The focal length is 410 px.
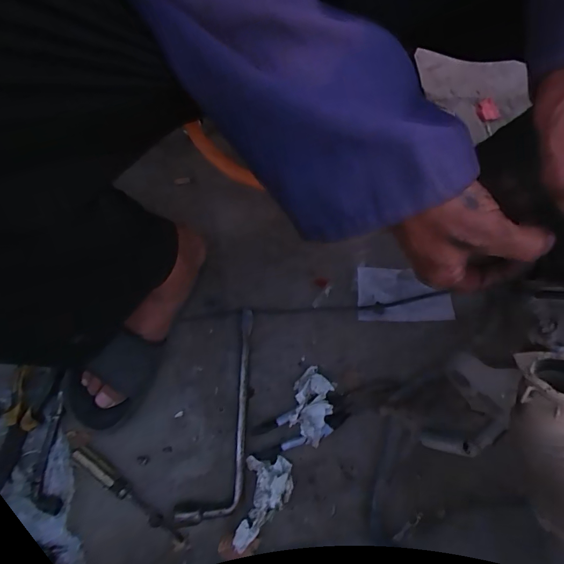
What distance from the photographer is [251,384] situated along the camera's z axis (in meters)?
0.529

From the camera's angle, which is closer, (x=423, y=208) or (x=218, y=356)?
(x=423, y=208)

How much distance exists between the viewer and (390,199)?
24.4cm

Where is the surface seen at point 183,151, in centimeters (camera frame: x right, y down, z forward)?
(-14.9, -19.8, 62.4)

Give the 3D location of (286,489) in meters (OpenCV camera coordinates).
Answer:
(0.005, 0.243, 0.484)

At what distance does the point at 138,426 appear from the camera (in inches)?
19.36

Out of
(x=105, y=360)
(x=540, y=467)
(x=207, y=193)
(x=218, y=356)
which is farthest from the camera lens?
(x=207, y=193)

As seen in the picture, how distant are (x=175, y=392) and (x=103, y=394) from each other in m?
0.086

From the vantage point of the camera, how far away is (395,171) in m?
0.236

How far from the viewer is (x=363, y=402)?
0.531 m

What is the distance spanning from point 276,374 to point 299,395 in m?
0.044

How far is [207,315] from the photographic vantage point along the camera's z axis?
21.91 inches

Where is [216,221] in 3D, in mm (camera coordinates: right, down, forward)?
(-96, -89, 607)

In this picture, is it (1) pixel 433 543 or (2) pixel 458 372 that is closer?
(2) pixel 458 372

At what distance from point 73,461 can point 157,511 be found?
0.110 meters

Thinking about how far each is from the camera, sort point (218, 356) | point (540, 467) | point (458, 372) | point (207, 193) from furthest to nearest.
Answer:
point (207, 193) > point (218, 356) > point (458, 372) > point (540, 467)

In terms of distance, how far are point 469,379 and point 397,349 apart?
0.207 m

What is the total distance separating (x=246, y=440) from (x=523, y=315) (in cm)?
43.0

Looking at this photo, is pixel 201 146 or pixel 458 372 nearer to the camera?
pixel 458 372

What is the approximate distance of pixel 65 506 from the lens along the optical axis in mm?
449

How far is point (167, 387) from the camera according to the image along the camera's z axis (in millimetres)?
522

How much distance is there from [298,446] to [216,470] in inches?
4.09

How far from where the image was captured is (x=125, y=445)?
1.585ft
